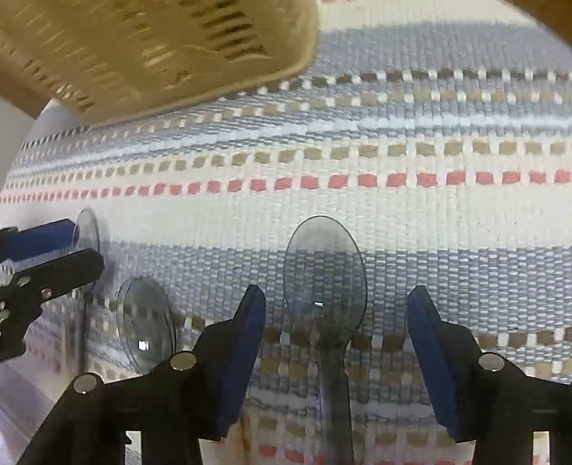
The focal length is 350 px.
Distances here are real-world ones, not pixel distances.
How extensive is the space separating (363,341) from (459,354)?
60 millimetres

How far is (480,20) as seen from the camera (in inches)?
5.65

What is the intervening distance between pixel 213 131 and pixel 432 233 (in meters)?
0.128

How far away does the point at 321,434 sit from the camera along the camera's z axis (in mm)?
131

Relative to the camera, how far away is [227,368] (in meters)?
0.082

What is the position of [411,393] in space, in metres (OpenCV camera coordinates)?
(0.049, 0.066, 0.122)

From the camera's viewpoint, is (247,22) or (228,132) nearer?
(247,22)

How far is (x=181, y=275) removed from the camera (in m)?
0.173

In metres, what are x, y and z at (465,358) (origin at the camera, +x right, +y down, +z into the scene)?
(0.044, 0.033, 0.075)

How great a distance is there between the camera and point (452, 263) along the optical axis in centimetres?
12.8

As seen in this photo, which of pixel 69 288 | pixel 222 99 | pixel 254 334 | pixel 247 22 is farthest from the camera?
pixel 222 99

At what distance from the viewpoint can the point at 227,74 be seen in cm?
17.5

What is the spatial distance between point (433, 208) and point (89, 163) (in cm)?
23.4

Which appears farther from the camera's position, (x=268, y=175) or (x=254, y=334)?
(x=268, y=175)

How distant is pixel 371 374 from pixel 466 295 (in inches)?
1.99

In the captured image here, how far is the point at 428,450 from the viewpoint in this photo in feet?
0.374

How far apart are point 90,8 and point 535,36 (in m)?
0.230

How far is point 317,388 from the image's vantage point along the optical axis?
0.449 ft

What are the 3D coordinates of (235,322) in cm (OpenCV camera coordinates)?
(-1.5, 2.7, 10.0)

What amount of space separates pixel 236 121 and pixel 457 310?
0.145 meters

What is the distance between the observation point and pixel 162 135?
202 millimetres

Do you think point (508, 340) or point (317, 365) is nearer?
point (508, 340)

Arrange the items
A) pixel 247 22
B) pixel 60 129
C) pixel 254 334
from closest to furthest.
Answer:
pixel 254 334 < pixel 247 22 < pixel 60 129
